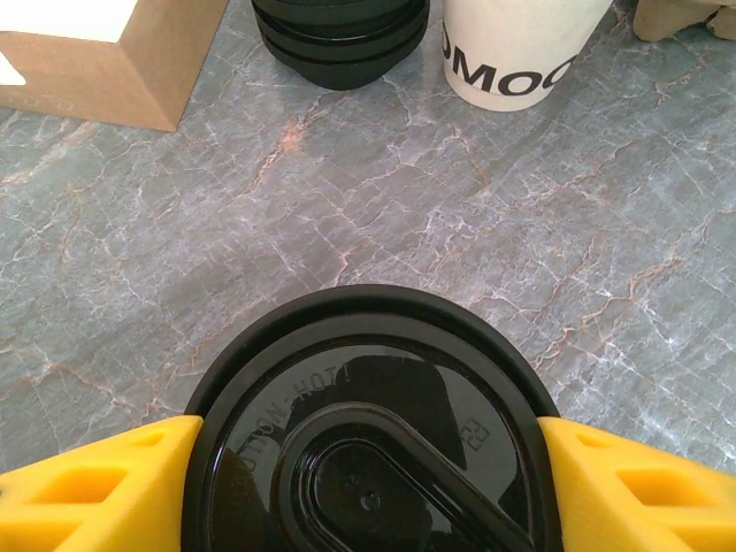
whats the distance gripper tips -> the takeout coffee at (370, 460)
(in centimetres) The fingertips are 0.8 cm from the takeout coffee at (370, 460).
